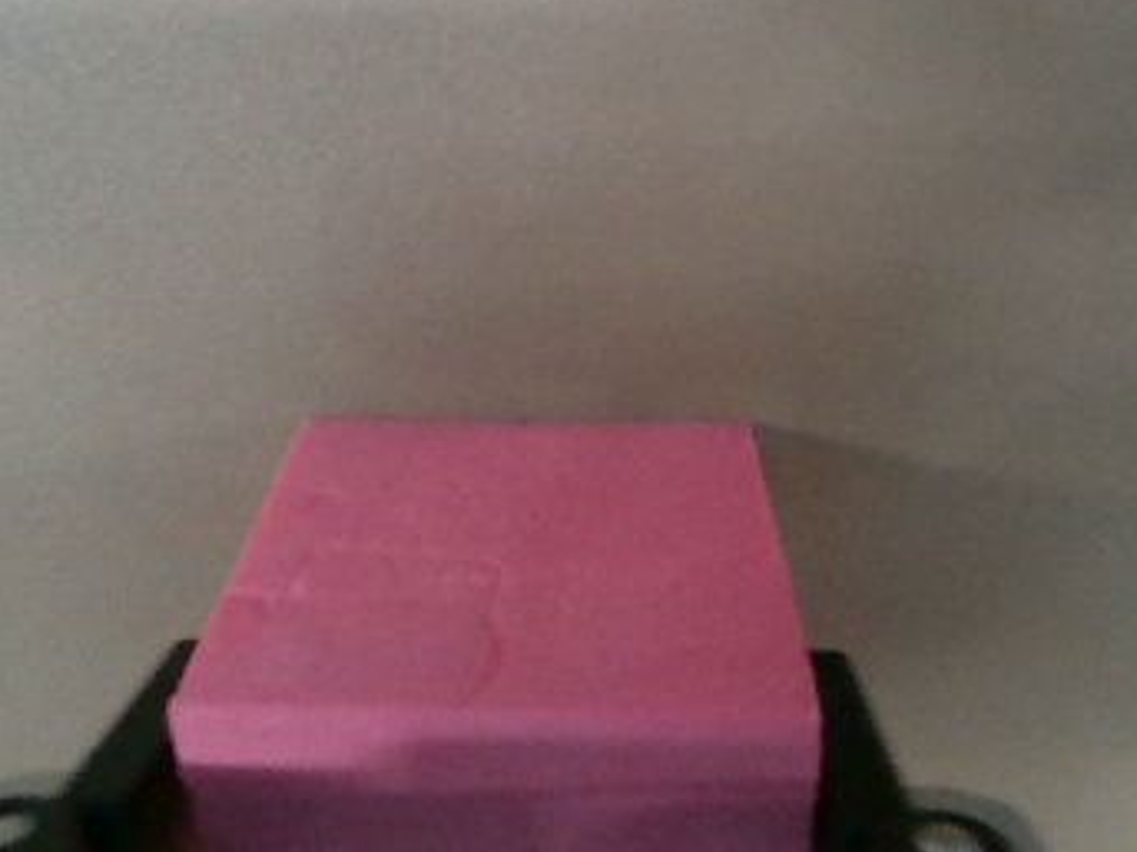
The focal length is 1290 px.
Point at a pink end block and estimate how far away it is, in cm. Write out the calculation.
Position in the image: (495, 707)
Edge pixels: (174, 729), (817, 729)
Size in the image = 817 − 174 = 643 px
True size ≈ 5.7 cm
Depth = focal length × true size ÷ size in the image = 1290 × 5.7 ÷ 643 = 11.4 cm
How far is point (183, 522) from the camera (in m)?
0.17
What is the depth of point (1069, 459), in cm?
16.7
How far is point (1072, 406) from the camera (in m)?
0.17
